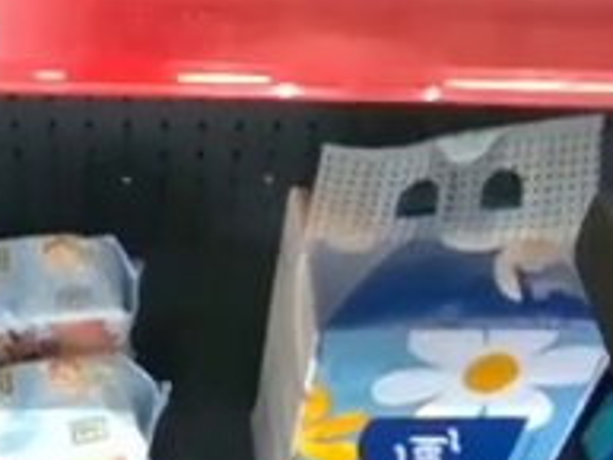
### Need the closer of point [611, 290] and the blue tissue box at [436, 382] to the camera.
Point [611, 290].

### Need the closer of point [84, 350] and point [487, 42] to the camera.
Point [487, 42].

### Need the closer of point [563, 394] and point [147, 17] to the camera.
Point [147, 17].

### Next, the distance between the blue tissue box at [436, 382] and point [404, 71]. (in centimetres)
24.9 cm.

